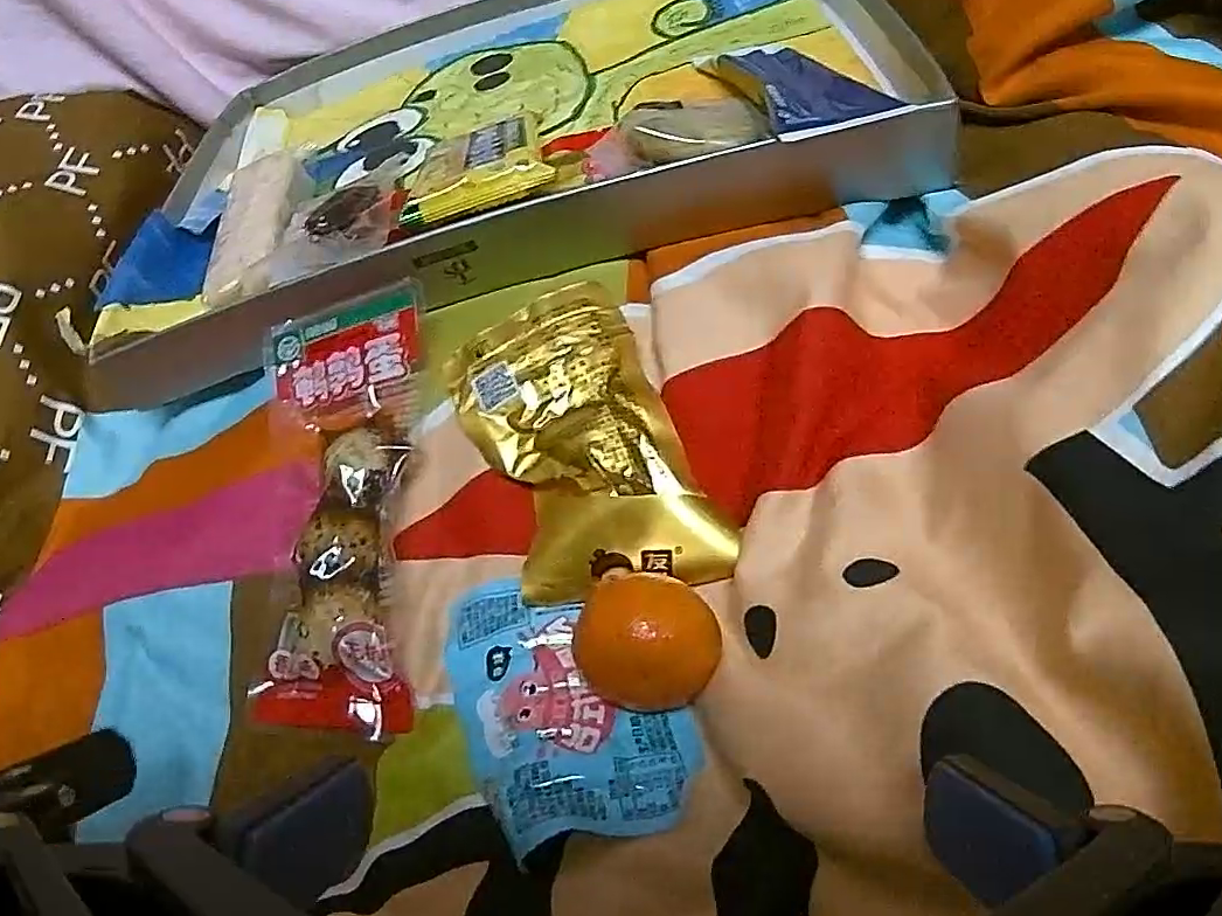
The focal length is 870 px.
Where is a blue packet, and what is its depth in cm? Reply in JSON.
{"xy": [560, 762], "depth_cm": 21.3}
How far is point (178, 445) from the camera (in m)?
0.326
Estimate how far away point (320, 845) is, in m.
0.105
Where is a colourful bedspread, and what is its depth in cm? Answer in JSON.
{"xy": [1157, 466], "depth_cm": 15.7}
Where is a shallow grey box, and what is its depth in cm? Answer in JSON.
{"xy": [904, 150], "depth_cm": 25.3}
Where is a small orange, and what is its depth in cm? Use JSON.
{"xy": [644, 640], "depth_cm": 21.2}
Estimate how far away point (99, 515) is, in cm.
31.6
